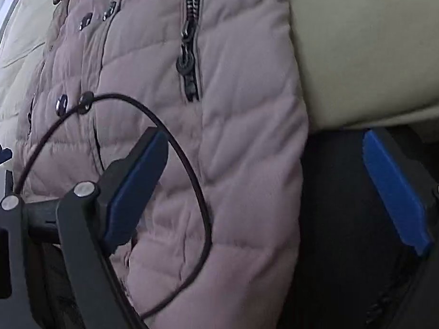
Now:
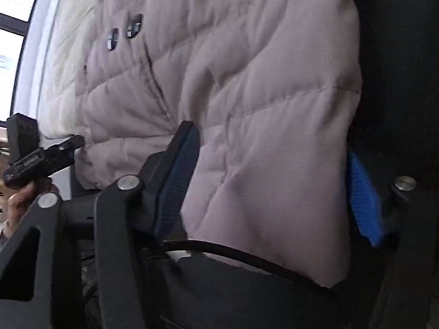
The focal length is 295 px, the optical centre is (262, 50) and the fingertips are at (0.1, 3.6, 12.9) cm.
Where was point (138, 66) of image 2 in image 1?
[86, 145]
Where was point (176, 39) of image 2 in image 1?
[126, 136]
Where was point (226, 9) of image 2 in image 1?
[179, 127]
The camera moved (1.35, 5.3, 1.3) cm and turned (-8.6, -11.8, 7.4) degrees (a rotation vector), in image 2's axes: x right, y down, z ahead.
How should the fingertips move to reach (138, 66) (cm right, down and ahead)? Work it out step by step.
In image 1: (86, 145)
Lens distortion: too large to triangulate
Estimated depth ≈ 24.0 cm
Right of the camera ≈ -10.8 cm
Down from the camera ≈ 1.4 cm
From the fingertips = (right, down, depth) − fingertips = (-10.8, 1.4, 24.0) − (0.1, 3.6, 12.9) = (-10.9, -2.2, 11.1) cm
Would the fingertips close on that exact spot? no
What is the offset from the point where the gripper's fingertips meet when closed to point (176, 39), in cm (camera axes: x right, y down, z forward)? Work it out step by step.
In image 1: (126, 136)
Lens distortion: too large to triangulate
Estimated depth ≈ 20.4 cm
Right of the camera ≈ -6.2 cm
Down from the camera ≈ -0.8 cm
From the fingertips = (right, down, depth) − fingertips = (-6.2, -0.8, 20.4) − (0.1, 3.6, 12.9) = (-6.3, -4.4, 7.5) cm
Would the fingertips close on that exact spot? no
